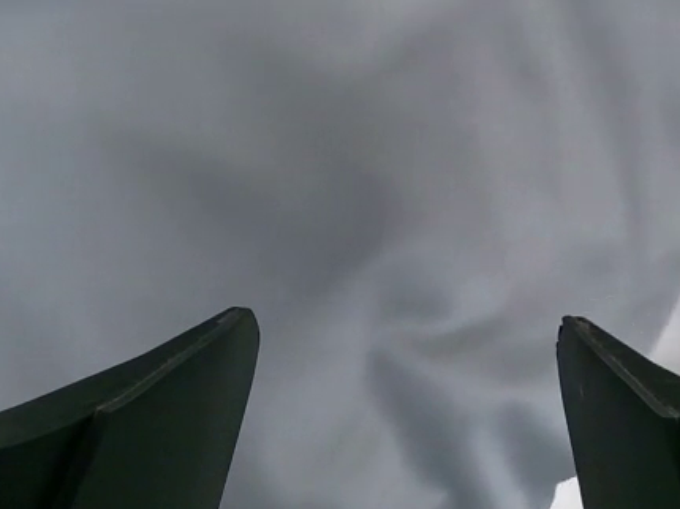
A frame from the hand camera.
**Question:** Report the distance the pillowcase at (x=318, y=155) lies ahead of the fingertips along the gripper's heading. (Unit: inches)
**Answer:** 4.6 in

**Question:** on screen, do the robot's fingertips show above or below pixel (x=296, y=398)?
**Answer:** above

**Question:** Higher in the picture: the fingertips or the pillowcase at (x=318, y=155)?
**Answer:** the pillowcase at (x=318, y=155)

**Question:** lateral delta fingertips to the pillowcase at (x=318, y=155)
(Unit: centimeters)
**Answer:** left: 4.2 cm

